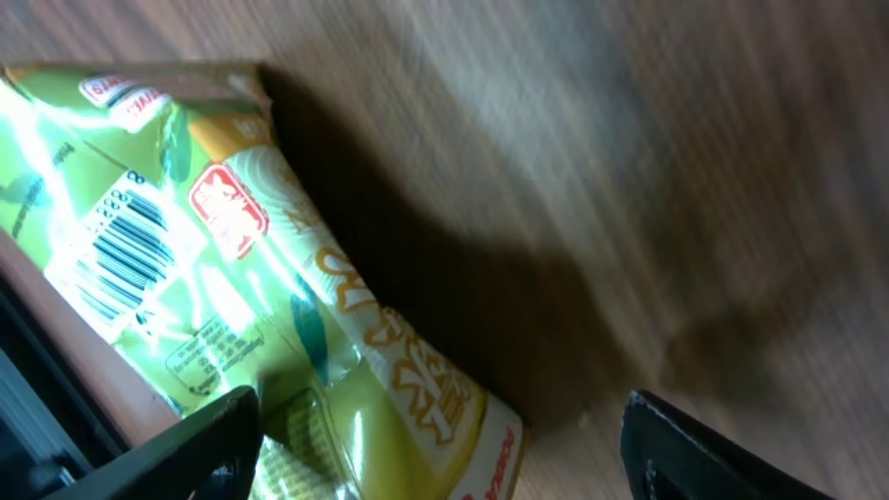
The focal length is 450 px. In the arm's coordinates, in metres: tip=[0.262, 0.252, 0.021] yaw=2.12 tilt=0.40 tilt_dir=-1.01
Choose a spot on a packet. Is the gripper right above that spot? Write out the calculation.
Packet: pixel (159, 215)
Spot straight below the gripper: (439, 413)
Error right in the picture ≈ -0.057 m
Error up in the picture ≈ 0.039 m
Picture right, in the arm's axes = (cos(yaw), sin(yaw)) = (cos(2.12), sin(2.12)) = (-0.522, 0.853)
Picture up, in the arm's axes = (-sin(yaw), cos(yaw)) = (-0.853, -0.522)
Move = error right × picture right + error up × picture up = -0.057 × (-0.522, 0.853) + 0.039 × (-0.853, -0.522) = (-0.004, -0.069) m
Goal = tip + move = (0.262, 0.252) + (-0.004, -0.069) = (0.258, 0.183) m
Distance to move = √((-0.004)² + (-0.069)²) = 0.069 m
Lined up (within 0.02 m)? 0.069 ≥ 0.02, so no
